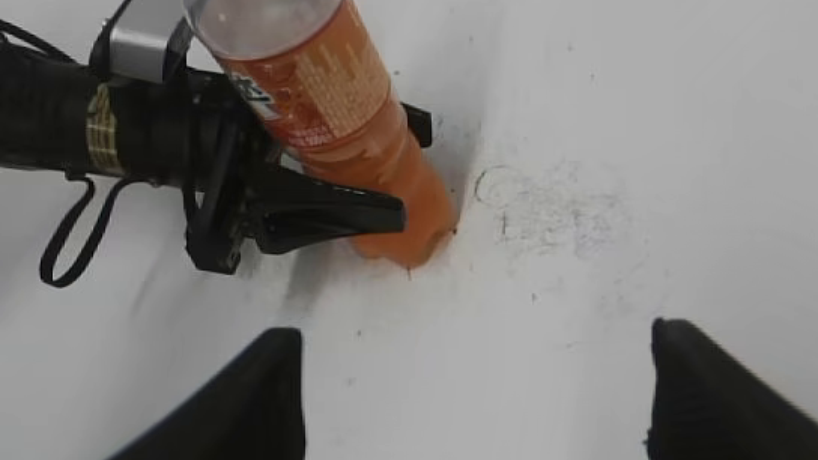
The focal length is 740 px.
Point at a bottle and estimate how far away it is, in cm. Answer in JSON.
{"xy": [268, 2], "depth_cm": 25.2}
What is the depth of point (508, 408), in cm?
35.3
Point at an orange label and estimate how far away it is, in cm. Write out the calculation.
Pixel: (316, 92)
Edges: (257, 112), (374, 50)
Span in the image = √((374 - 257)² + (112 - 50)²) = 132 px
Actual span ≈ 5.2 cm
Depth = focal length · actual span / span in the image = 740 · 5.2 / 132 = 29.2 cm
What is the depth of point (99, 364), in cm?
41.8
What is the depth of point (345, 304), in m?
0.404
